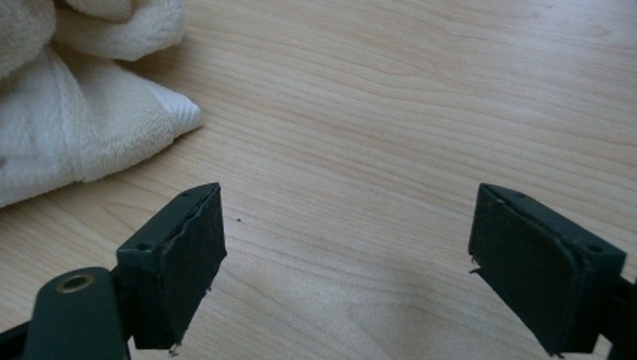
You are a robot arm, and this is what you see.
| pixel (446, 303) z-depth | 0.12 m |
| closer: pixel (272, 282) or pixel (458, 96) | Pixel (272, 282) |
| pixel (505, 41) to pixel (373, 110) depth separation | 0.03 m |
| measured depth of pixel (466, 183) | 0.15 m |
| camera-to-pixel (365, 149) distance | 0.16 m |
